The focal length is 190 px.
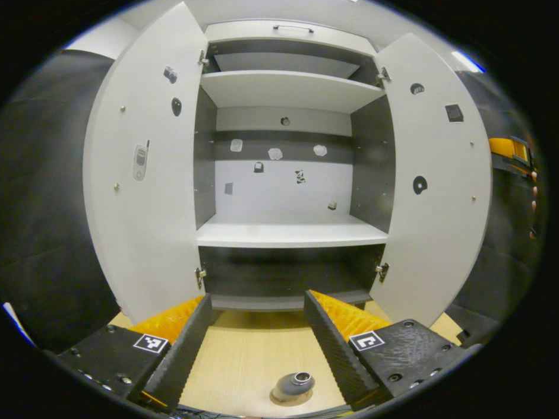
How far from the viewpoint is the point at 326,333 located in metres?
0.087

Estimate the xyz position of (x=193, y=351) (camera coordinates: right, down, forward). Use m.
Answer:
(-0.047, 0.094, 0.072)

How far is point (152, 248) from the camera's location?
0.656 ft

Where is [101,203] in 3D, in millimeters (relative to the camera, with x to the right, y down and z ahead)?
(-154, -7, 112)

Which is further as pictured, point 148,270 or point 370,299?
point 370,299

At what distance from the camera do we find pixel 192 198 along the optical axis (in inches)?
13.83

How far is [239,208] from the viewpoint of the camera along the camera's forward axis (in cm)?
64.7

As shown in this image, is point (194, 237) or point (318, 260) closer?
point (194, 237)

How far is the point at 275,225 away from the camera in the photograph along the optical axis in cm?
51.2

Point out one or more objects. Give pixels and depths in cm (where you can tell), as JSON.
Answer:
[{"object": "cabinet shelves", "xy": [290, 85], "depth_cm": 40.4}, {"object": "white cabinet", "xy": [290, 234], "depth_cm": 43.9}, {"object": "small grey bottle", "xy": [296, 383]}]

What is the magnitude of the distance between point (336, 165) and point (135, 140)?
615mm

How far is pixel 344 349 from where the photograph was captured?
0.202ft

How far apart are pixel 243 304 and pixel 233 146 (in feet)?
1.766

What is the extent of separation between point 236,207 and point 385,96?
623 mm

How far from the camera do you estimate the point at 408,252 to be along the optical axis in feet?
1.055

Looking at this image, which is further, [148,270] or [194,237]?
[194,237]

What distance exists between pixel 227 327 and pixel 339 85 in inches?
32.00

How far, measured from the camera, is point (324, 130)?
0.606 m
